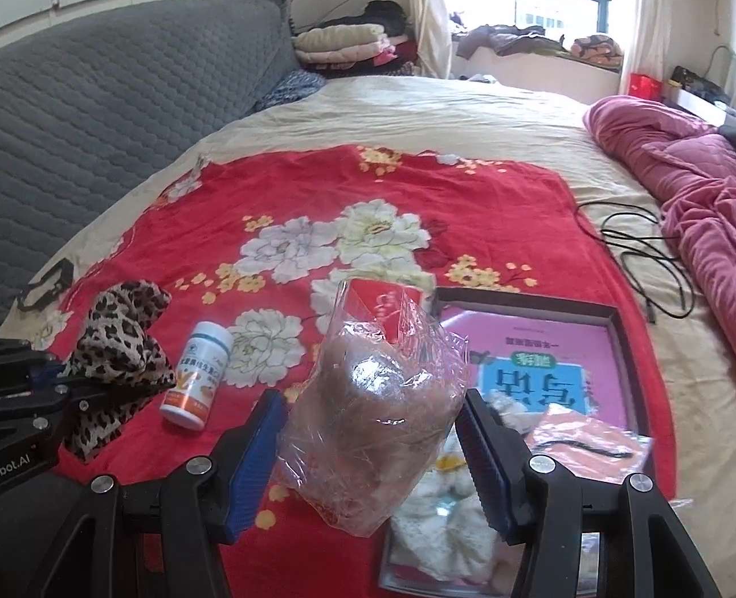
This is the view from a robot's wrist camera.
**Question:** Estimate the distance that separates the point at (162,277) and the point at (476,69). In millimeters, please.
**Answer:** Around 2796 millimetres.

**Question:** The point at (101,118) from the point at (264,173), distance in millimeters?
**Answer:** Around 550 millimetres.

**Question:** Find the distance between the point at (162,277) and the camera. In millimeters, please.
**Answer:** Around 481 millimetres.

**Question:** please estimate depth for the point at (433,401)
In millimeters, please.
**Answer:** Around 95 millimetres.

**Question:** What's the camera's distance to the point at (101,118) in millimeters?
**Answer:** Around 650 millimetres.

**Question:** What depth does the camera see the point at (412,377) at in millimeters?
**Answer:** Around 98 millimetres.

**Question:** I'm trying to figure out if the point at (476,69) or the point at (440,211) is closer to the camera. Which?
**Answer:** The point at (440,211).

